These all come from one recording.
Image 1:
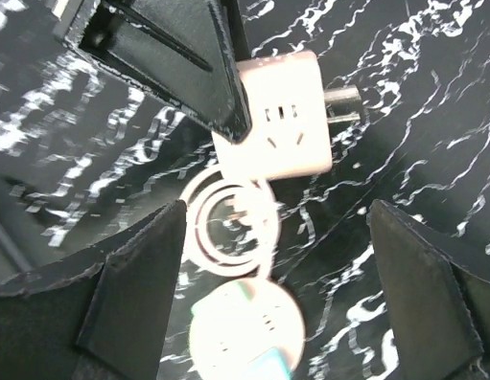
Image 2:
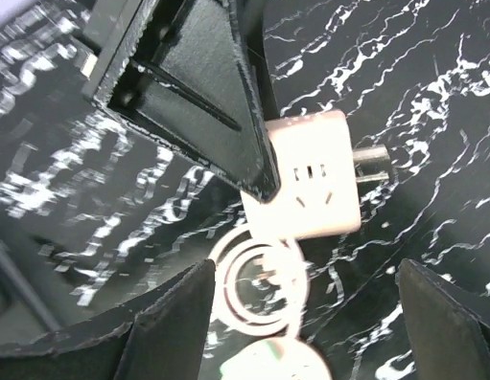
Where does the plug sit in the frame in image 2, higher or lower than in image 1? lower
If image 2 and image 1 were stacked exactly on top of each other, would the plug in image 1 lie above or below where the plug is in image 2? above
